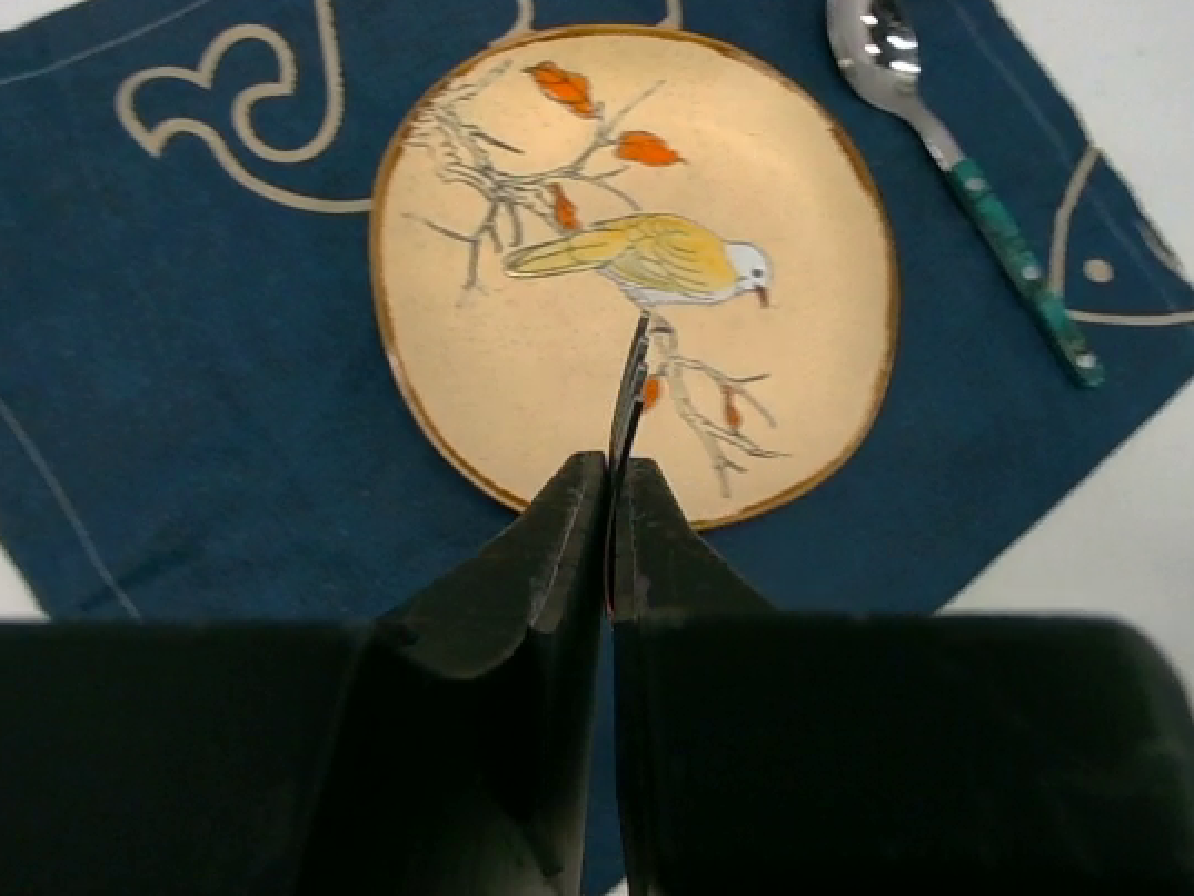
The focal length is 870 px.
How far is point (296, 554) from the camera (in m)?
0.290
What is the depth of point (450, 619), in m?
0.079
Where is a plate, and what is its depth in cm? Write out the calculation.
Position in the image: (637, 263)
Opposite edges: (371, 245), (899, 301)
Span in the image = sqrt((899 - 371)^2 + (301 - 245)^2) = 531 px
Physical span: about 19.7 cm
Depth = focal length * physical span / span in the image = 870 * 19.7 / 531 = 32.3 cm
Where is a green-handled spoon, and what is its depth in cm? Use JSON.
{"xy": [957, 163], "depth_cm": 37.9}
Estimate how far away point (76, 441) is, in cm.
28.1
